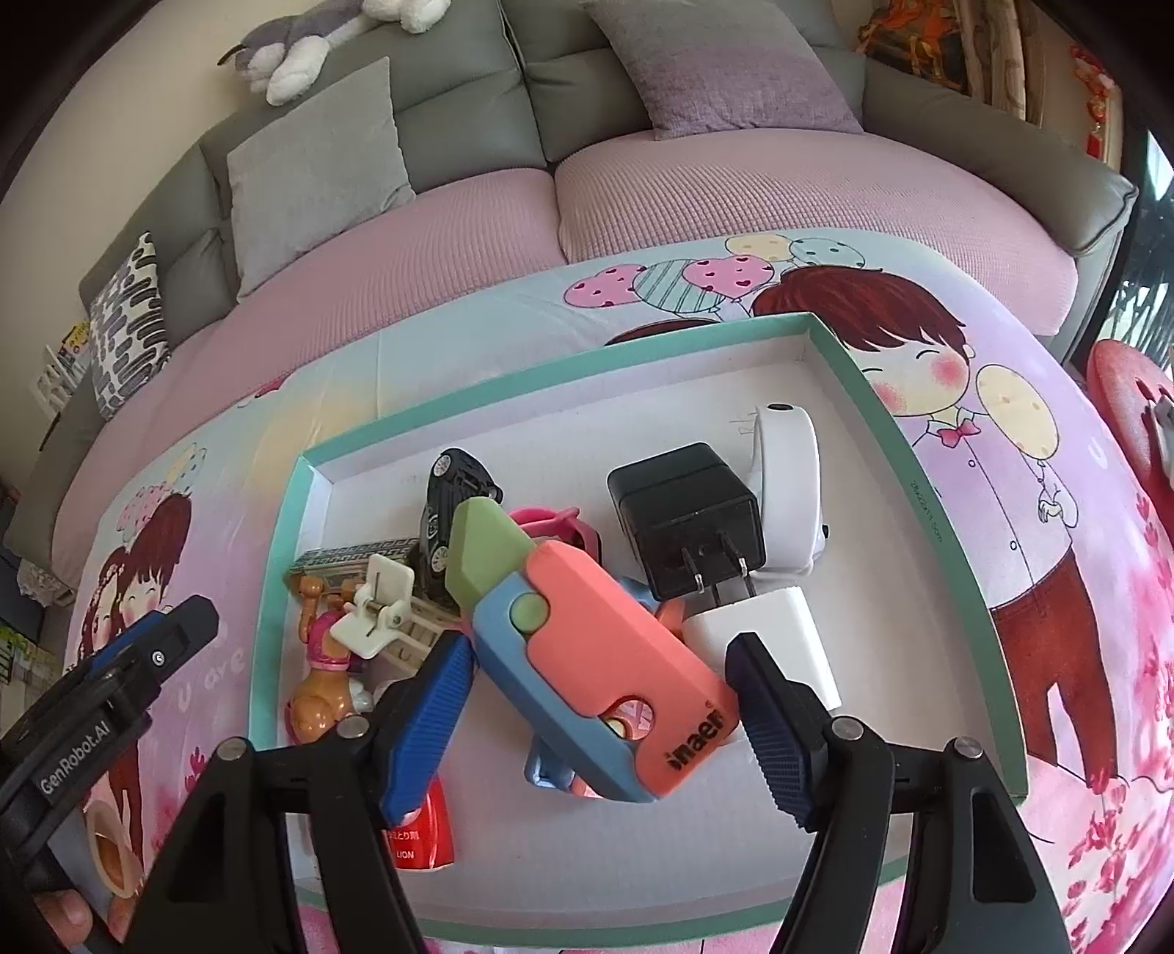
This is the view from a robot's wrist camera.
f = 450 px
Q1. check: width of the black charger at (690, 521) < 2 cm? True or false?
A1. false

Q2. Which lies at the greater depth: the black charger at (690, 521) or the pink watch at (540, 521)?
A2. the pink watch

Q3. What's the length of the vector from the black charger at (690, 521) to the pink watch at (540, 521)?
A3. 5.8 cm

